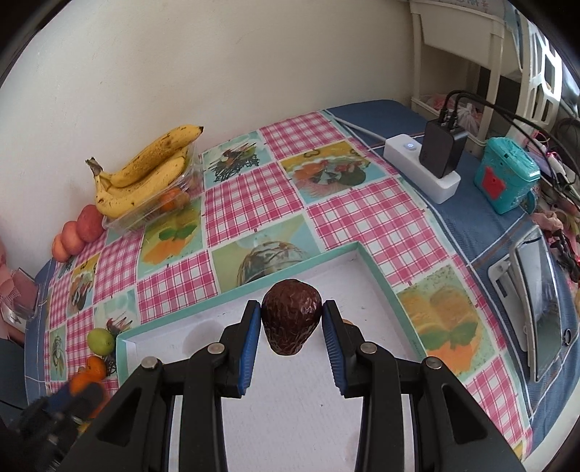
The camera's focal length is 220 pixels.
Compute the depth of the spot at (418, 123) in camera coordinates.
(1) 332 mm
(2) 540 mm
1
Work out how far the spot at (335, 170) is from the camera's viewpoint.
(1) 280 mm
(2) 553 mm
1
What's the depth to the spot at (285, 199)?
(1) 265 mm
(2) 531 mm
1
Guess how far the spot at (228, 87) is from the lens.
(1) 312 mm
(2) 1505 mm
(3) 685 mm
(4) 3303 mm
1
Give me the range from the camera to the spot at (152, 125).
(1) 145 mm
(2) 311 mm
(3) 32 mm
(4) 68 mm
2
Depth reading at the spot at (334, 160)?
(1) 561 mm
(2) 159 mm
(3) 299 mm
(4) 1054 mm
3
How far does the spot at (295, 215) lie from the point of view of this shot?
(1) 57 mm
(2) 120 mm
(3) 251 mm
3
